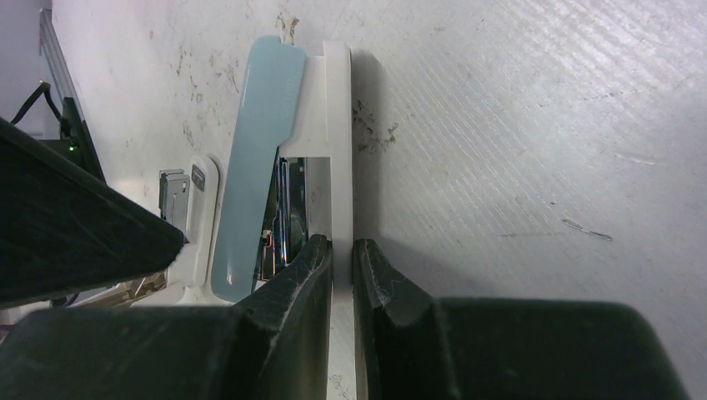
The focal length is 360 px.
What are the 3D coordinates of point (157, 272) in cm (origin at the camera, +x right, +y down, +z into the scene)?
(-5.6, 2.1, 10.4)

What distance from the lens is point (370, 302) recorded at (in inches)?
3.18

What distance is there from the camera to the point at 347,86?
13.3cm

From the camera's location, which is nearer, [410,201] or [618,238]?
[618,238]

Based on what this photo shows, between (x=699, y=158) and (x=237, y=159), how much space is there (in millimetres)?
138

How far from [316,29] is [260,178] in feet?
0.25

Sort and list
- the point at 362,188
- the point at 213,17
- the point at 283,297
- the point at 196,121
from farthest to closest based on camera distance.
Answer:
the point at 196,121 > the point at 213,17 > the point at 362,188 > the point at 283,297

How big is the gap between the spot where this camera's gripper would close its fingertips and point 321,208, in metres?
0.02

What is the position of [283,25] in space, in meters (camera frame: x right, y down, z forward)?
(-0.034, -0.087, 0.180)

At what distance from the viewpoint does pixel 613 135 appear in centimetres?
9.4

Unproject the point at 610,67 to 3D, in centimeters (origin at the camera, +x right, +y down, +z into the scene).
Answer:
(6.7, -3.4, 9.2)

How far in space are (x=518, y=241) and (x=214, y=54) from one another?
0.21 metres

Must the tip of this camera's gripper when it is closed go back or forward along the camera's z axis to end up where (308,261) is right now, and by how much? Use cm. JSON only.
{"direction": "back", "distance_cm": 4.0}

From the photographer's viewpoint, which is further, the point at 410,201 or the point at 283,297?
the point at 410,201

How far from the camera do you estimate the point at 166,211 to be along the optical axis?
0.24 meters

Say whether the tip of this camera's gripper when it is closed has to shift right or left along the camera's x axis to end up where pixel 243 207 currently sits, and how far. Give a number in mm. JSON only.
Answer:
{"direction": "left", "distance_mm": 39}

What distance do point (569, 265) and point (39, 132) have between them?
2.503 feet

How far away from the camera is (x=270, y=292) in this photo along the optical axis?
8.5cm

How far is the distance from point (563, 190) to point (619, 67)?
0.113ft

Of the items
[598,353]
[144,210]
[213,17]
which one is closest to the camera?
[598,353]

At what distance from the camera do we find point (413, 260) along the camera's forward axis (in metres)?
0.14

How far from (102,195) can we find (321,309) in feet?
0.22

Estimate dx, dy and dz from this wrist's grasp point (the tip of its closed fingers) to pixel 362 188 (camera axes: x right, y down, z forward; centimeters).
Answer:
(0.8, -2.3, 0.8)

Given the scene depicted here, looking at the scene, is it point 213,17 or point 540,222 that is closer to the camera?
point 540,222

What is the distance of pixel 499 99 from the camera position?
0.11 meters

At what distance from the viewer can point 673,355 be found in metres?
0.09

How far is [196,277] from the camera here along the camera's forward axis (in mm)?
268
